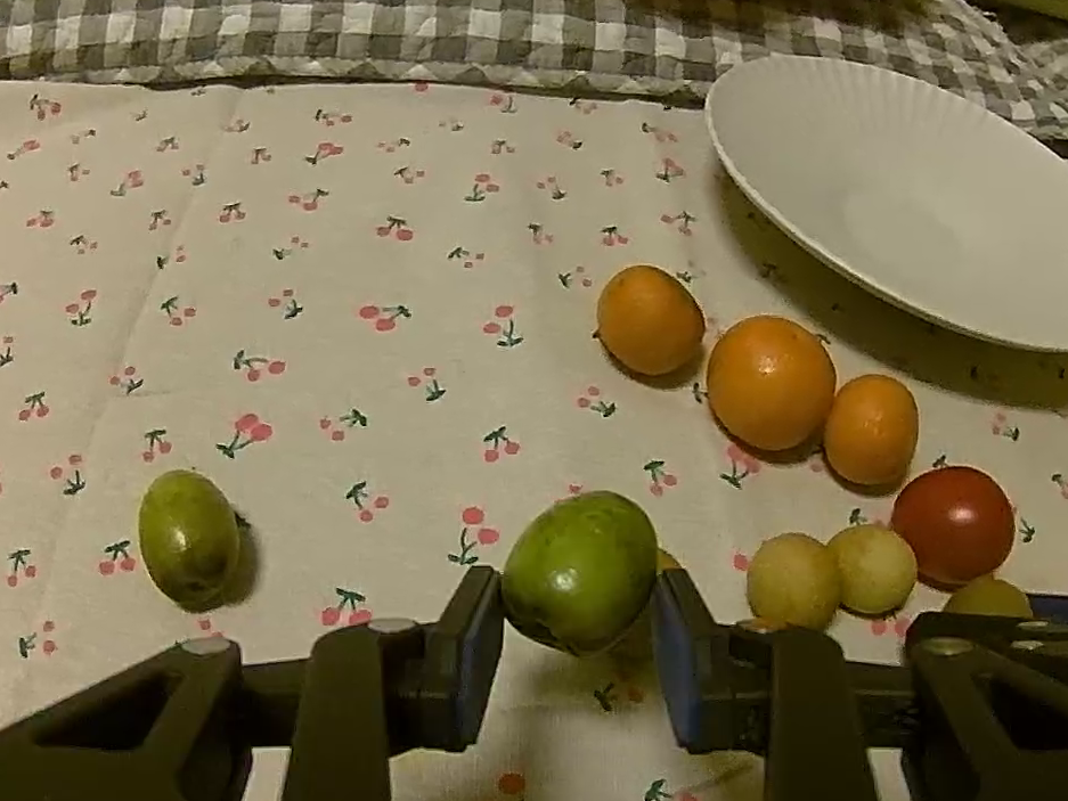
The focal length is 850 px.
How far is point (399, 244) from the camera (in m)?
0.311
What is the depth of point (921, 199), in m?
0.388
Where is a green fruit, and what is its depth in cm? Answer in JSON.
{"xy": [580, 566], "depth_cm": 14.5}
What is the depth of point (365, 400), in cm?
26.0
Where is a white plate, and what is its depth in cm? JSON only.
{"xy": [890, 176], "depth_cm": 39.1}
